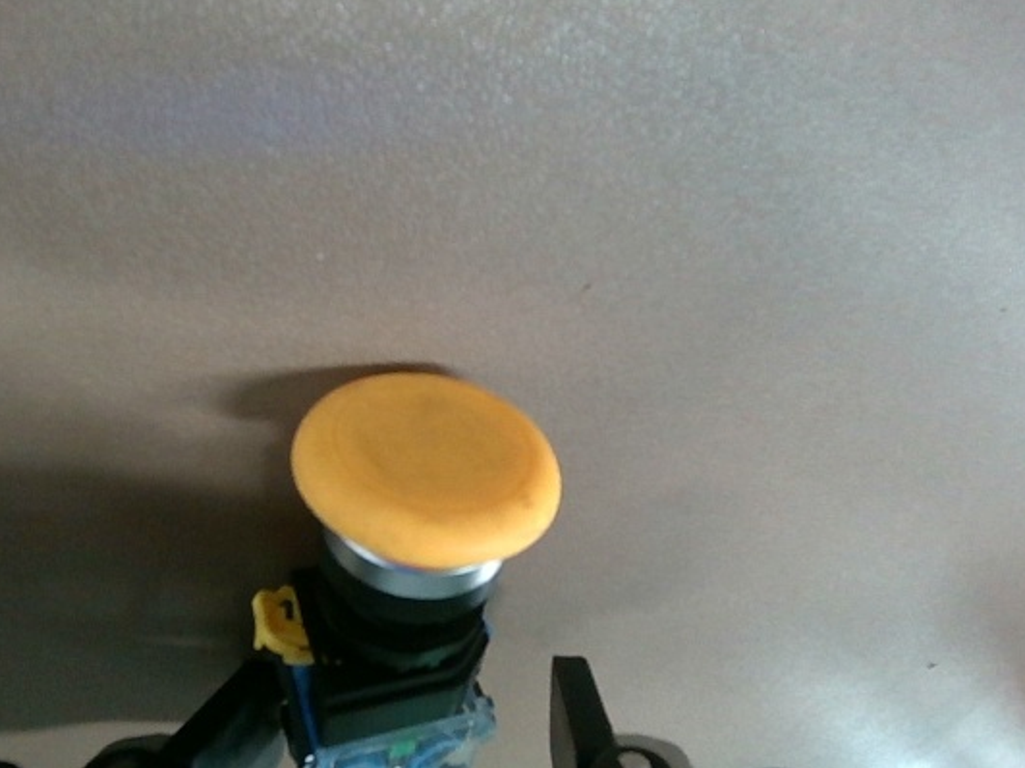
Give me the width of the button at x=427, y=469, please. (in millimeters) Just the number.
37
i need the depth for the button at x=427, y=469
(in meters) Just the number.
0.100
